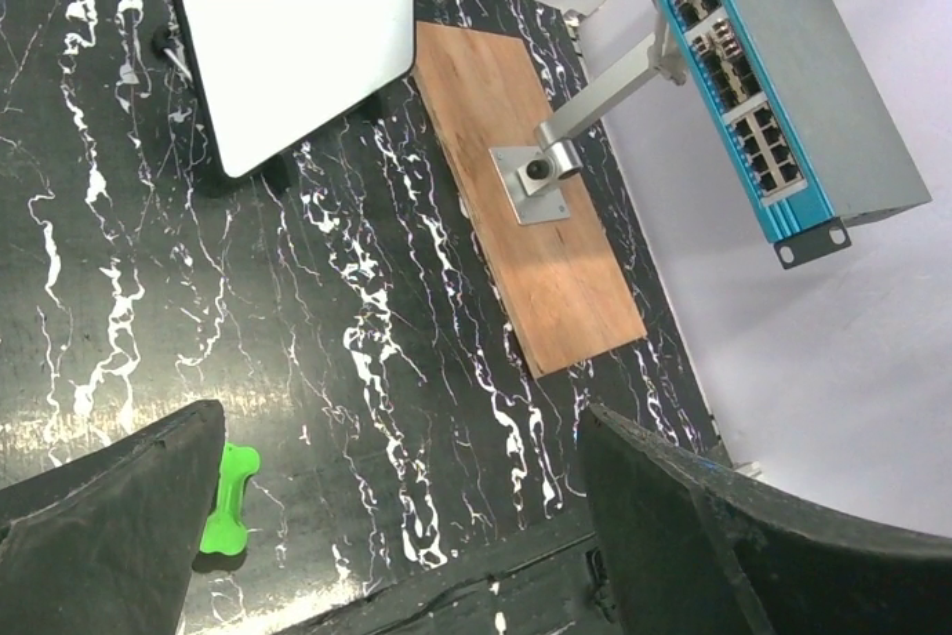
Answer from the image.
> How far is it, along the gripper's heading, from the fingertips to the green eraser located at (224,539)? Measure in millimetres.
About 67 mm.
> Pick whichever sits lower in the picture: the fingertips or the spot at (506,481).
The spot at (506,481) is lower in the picture.
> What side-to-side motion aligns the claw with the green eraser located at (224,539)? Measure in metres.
Estimate: 0.118 m to the left.
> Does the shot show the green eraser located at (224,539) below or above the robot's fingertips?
In the shot, the green eraser located at (224,539) is below the robot's fingertips.
